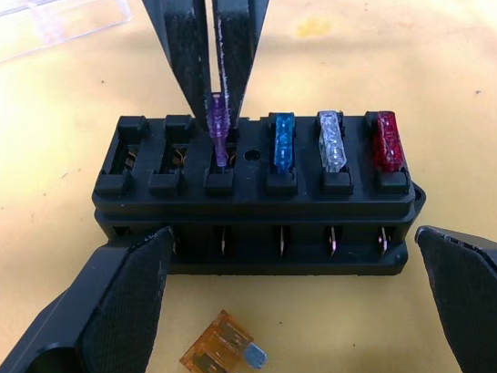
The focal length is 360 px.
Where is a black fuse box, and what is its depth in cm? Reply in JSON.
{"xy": [241, 219], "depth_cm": 10.0}
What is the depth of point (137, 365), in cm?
7.6
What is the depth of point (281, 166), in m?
0.096
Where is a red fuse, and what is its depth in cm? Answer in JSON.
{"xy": [387, 151], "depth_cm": 9.7}
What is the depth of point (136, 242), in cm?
8.2
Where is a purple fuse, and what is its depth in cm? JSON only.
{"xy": [218, 115], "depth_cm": 9.8}
